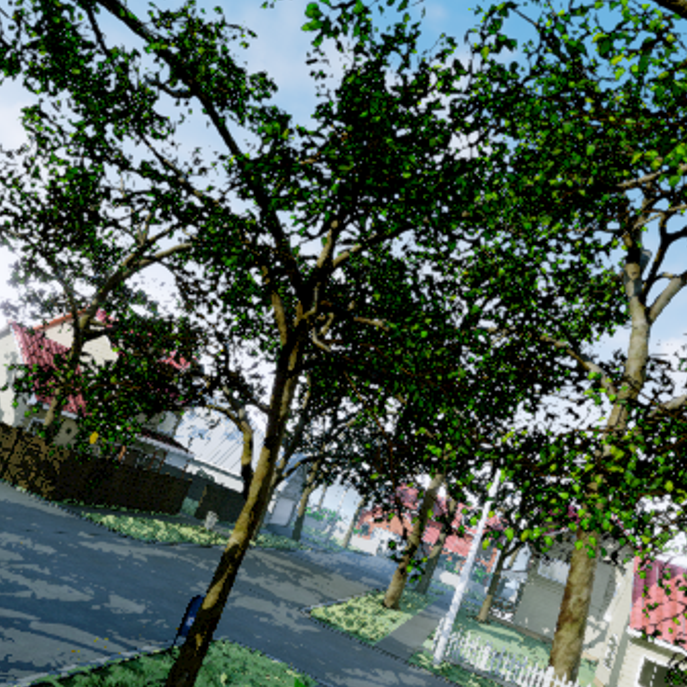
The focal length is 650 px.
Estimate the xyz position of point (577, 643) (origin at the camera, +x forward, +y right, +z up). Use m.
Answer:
(25.00, 9.10, -11.81)

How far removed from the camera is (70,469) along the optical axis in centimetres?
2707

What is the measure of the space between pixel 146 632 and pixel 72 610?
165 cm

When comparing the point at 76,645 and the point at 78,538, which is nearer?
the point at 76,645

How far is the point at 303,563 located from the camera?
38135mm

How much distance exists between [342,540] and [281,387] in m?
62.8

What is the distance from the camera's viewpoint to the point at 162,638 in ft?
45.6

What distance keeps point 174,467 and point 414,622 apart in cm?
2584

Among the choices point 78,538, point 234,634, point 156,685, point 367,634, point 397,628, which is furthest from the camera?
point 397,628

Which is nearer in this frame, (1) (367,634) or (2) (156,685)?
(2) (156,685)

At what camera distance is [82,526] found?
23400 millimetres

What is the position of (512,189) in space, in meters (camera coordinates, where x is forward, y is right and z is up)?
(6.07, 1.51, 1.36)

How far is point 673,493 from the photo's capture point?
727 centimetres

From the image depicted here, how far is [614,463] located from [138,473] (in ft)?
91.6

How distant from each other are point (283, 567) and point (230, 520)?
12271 millimetres

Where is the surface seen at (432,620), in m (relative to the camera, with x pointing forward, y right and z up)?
(33.24, 4.57, -14.58)

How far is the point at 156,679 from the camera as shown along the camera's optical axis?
11356mm

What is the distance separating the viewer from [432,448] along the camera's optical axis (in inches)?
278

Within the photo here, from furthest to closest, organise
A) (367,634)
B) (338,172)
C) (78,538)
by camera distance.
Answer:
(367,634) > (78,538) > (338,172)

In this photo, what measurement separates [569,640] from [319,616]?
32.8 ft

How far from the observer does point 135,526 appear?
1087 inches

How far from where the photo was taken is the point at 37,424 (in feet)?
108

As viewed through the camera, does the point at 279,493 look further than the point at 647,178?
Yes
